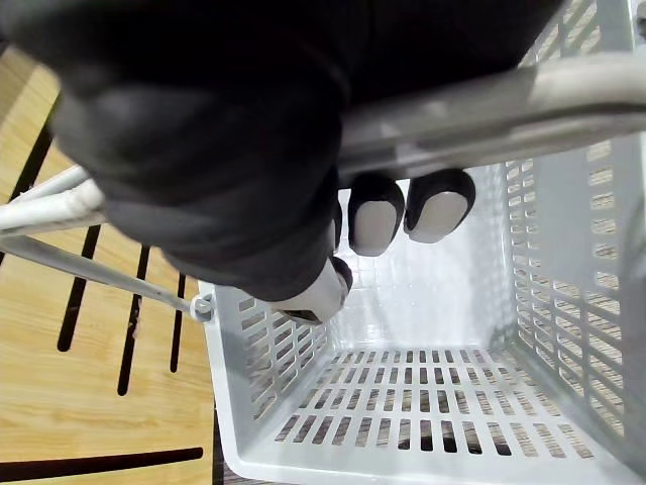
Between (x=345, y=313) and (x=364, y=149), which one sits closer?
(x=364, y=149)

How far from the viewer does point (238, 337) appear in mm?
266

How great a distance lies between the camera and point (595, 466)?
0.180m

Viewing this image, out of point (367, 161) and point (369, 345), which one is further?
point (369, 345)

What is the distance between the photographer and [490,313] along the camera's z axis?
0.351 meters

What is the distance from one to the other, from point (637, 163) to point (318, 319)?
173 mm

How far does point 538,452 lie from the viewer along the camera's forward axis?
0.199 m

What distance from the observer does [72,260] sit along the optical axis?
158 millimetres

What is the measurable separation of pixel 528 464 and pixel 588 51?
0.241 meters

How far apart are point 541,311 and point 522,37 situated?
287 mm

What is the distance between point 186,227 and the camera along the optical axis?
0.058 meters

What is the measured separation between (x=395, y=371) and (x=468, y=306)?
116mm

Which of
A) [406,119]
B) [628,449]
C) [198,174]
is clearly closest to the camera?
[198,174]

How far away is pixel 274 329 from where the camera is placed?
309 millimetres

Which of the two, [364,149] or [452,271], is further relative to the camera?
[452,271]

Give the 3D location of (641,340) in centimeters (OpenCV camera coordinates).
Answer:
(17.5, 4.6, 15.9)

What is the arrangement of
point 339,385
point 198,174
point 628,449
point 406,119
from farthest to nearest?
1. point 339,385
2. point 628,449
3. point 406,119
4. point 198,174

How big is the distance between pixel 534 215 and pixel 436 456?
0.216 metres

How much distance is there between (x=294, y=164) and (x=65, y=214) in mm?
88

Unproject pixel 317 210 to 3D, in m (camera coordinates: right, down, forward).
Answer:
(0.001, -0.010, 0.069)

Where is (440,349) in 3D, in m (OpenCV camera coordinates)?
(0.150, 0.112, 0.364)

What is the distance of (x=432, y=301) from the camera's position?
0.371 m

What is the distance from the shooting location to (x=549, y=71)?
0.062m
